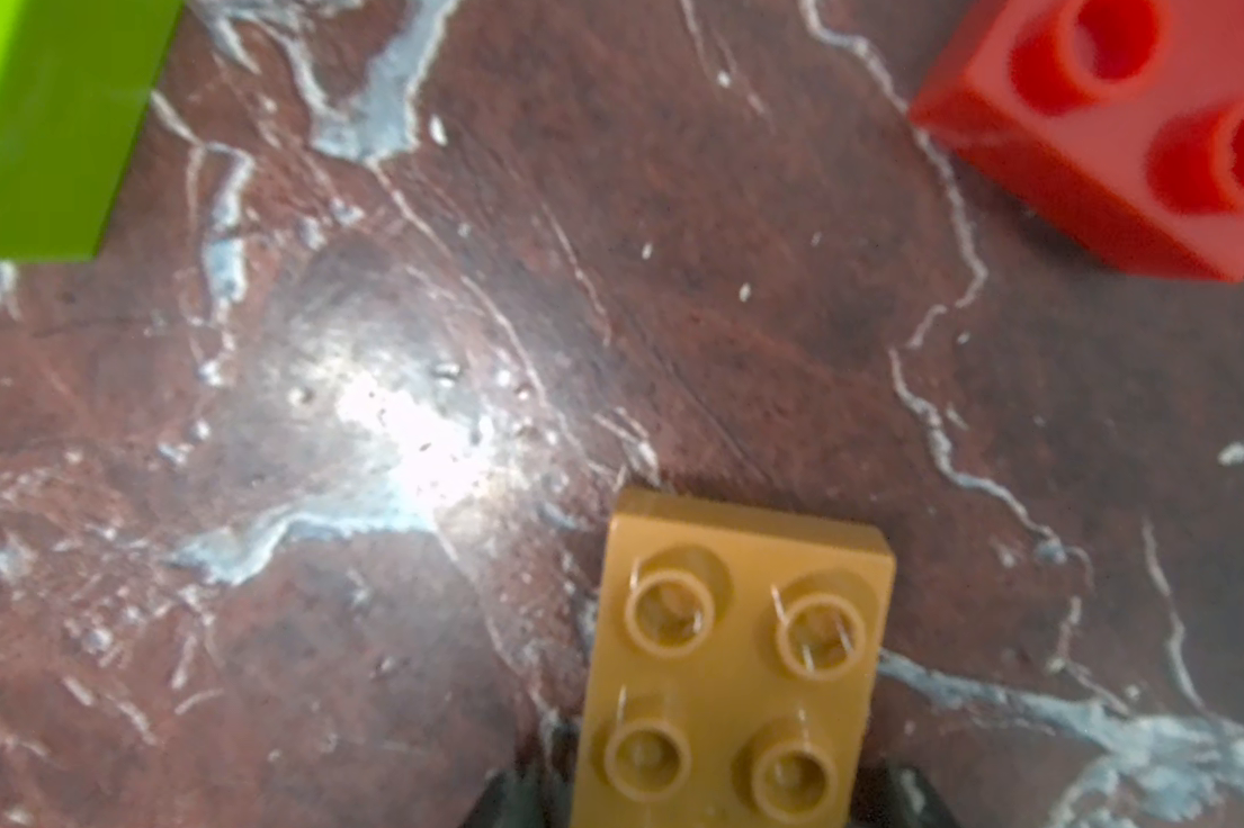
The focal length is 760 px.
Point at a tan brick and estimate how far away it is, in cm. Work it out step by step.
Location: (731, 782)
Edge pixels: (576, 765), (849, 811)
Size in pixels = sqrt((849 - 576)^2 + (811 - 765)^2) = 277 px
True size ≈ 3.1 cm
Depth = focal length * true size / size in pixels = 760 * 3.1 / 277 = 8.5 cm
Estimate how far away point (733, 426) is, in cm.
9.0
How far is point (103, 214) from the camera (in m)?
0.085
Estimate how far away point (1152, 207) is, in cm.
6.7
